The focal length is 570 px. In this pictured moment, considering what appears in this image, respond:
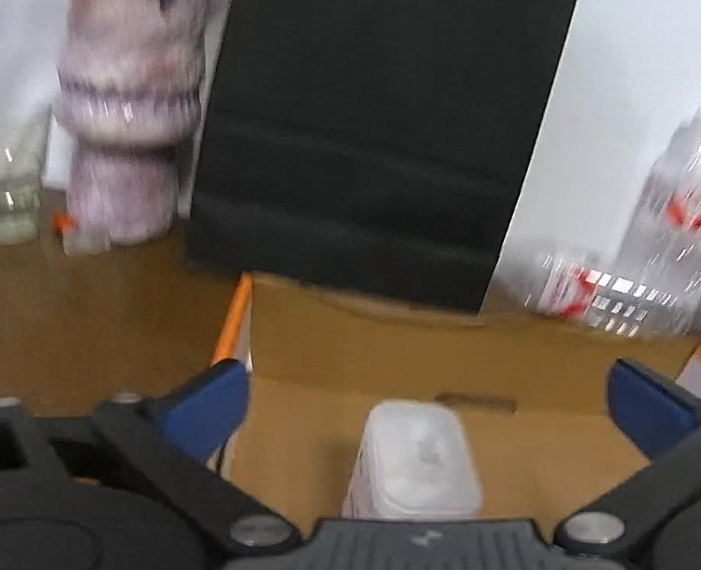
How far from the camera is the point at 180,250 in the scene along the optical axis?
1.644 feet

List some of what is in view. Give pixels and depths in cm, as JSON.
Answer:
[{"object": "white tub", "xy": [415, 465], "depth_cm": 21.9}, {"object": "cardboard box", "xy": [312, 324], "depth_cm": 35.3}]

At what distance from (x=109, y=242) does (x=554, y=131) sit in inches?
17.26

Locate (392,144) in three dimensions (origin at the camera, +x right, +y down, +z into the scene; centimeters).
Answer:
(3.1, -10.7, 42.8)

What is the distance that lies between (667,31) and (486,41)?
242mm

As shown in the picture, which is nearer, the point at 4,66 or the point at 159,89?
the point at 159,89

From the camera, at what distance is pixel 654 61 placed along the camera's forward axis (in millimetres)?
485

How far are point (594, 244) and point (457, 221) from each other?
0.735ft

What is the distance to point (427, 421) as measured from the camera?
240 mm

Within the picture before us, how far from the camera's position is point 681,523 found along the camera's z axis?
0.06 m

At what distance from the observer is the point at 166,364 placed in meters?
0.37

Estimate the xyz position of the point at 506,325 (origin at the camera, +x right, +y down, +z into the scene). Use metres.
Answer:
(0.100, 0.027, 0.358)

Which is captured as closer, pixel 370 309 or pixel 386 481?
pixel 386 481

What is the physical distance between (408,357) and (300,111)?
0.655 feet

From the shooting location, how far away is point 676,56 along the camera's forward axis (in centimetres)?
47.9

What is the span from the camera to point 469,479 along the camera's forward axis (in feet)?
0.71

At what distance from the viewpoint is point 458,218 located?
451 millimetres

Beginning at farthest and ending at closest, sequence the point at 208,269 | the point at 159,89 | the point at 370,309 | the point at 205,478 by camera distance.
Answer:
the point at 208,269
the point at 159,89
the point at 370,309
the point at 205,478
